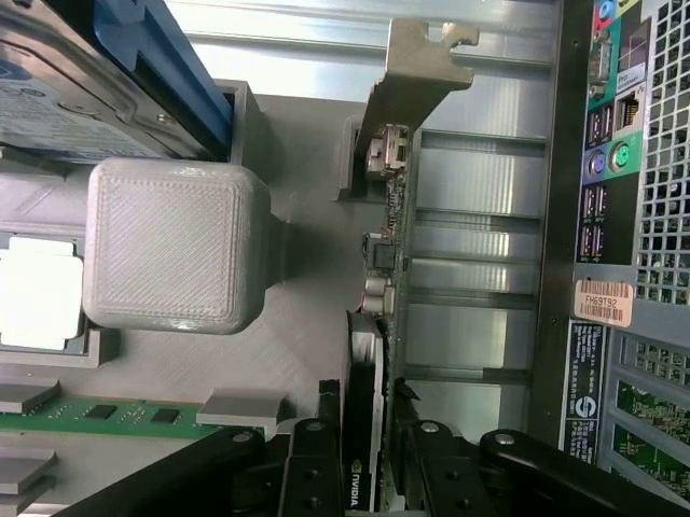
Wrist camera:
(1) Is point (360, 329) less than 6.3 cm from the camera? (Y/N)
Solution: N
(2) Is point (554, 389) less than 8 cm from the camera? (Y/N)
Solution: N
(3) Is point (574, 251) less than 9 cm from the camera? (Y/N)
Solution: N
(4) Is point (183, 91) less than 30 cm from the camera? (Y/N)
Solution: Y
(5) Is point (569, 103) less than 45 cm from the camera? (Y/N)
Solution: Y
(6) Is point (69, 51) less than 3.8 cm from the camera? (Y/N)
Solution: N
